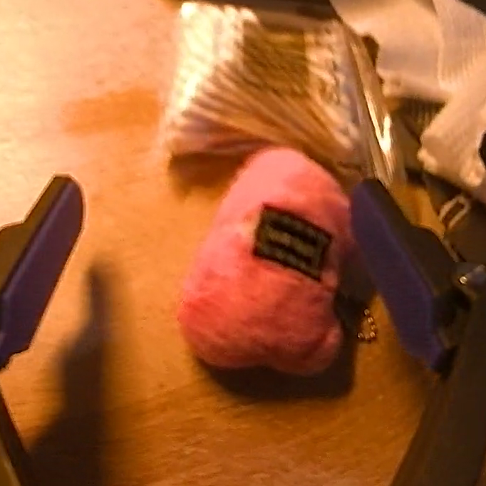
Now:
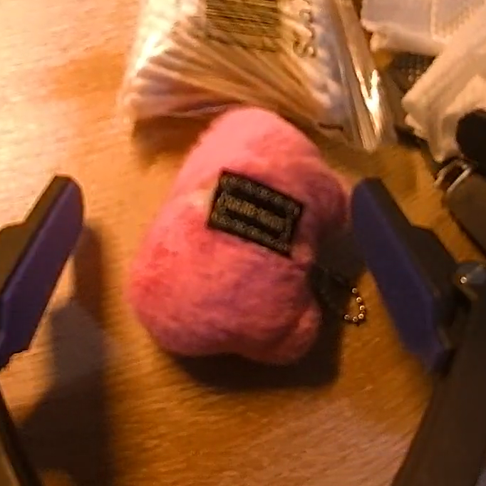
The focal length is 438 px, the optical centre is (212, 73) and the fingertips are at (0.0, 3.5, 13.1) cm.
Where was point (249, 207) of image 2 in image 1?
[286, 237]
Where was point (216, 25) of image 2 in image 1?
[252, 71]
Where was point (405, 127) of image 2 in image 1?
[415, 165]
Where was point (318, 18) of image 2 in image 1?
[341, 66]
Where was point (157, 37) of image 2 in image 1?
[197, 79]
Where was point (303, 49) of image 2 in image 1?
[329, 96]
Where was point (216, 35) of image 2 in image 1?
[252, 81]
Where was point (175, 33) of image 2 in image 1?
[214, 76]
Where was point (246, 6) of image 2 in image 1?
[277, 54]
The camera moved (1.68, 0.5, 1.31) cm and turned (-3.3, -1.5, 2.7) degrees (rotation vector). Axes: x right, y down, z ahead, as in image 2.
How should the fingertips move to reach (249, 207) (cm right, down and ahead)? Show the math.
Same point in image 1: (286, 237)
Lens distortion: too large to triangulate
Depth by eye: about 10.2 cm
Right of the camera = (x - centre x) * depth / focal length = (249 - 212) * 10.2 / 438 = 0.9 cm
Down from the camera = (y - centre y) * depth / focal length = (207 - 73) * 10.2 / 438 = 3.1 cm
Offset = (right, down, depth) - fingertips = (0.9, 3.1, 10.2) - (0.0, 3.5, 13.1) = (0.9, -0.4, -2.9) cm
Would closing now pinch that exact spot? maybe
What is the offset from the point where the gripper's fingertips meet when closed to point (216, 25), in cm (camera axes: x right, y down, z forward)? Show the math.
Same point in image 1: (252, 71)
Lens distortion: small
Corrected for the turn = (252, 71) rotated by (3.3, 1.5, -2.7) degrees = (263, 44)
Parallax in x = 263 - 216 = 47 px
Pixels from centre = 263 - 212 = 51 px
Depth = (focal length * move right - pixels from centre * move ahead) / parallax = (438 * 1.68 - 51 * 1.31) / 47 = (735.84 - 66.81) / 47 = 669.03 / 47 = 14.2 cm
Right of the camera = (x - centre x) * depth / focal length = (216 - 212) * 14.2 / 438 = 0.1 cm
Down from the camera = (y - centre y) * depth / focal length = (25 - 73) * 14.2 / 438 = -1.6 cm
Offset = (right, down, depth) - fingertips = (0.1, -1.6, 14.2) - (0.0, 3.5, 13.1) = (0.1, -5.1, 1.1) cm
Would closing now pinch that exact spot? no
